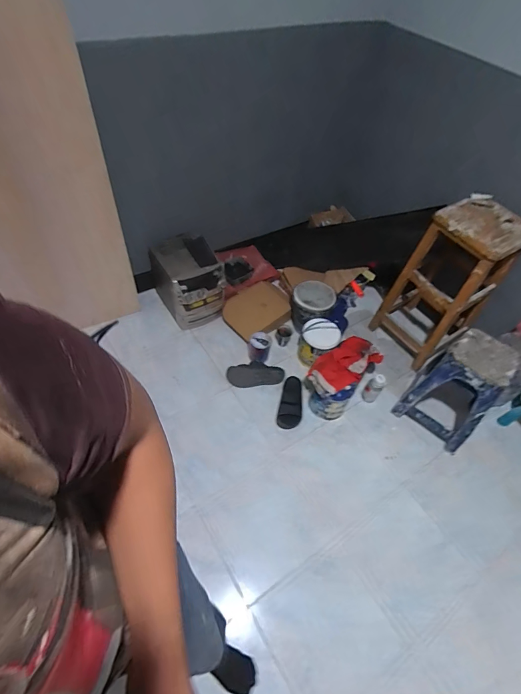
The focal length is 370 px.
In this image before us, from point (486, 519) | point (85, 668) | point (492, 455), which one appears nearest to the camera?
point (85, 668)

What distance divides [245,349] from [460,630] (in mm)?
1437

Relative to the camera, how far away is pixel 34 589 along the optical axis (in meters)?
0.19

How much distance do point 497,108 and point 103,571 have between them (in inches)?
87.04

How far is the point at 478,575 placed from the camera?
1.45m

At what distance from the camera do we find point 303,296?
2012mm

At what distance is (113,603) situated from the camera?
412 millimetres

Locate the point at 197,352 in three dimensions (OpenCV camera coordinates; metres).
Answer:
(-0.336, 0.030, 1.981)

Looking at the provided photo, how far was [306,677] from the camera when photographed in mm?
1236

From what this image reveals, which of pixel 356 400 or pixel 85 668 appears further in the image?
pixel 356 400

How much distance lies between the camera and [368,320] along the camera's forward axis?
2.22 meters

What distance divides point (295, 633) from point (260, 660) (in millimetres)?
145

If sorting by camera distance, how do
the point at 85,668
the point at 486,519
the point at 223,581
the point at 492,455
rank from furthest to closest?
the point at 492,455 → the point at 486,519 → the point at 223,581 → the point at 85,668

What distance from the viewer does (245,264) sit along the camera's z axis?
224.3cm

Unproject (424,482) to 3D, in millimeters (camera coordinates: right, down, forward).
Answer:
(727, 600, 1645)

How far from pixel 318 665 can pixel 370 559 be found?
392mm

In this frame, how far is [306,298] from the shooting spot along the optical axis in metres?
2.00

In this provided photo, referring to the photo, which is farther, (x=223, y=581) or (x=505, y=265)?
(x=505, y=265)

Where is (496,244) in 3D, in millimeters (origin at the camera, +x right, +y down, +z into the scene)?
(916, -398, 1445)

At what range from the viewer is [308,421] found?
176.3cm

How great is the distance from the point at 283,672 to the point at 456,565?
0.77 m

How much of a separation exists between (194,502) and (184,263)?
1.14m

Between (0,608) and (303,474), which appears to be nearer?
(0,608)
